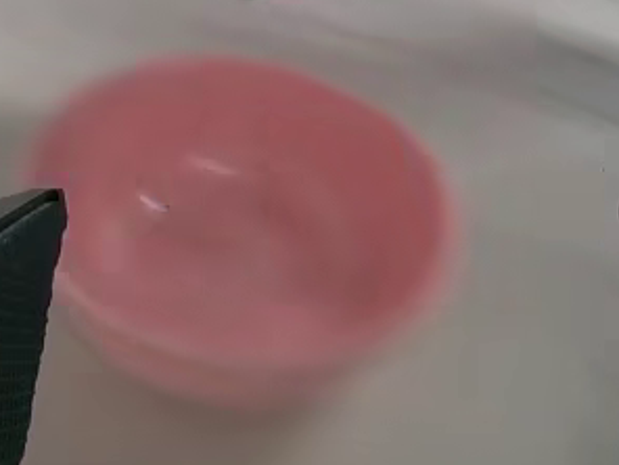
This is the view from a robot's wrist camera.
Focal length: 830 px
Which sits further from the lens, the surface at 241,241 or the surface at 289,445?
the surface at 241,241
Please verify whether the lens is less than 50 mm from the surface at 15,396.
nope
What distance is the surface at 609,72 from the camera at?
about 433 mm
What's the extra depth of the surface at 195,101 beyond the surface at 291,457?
about 53 mm
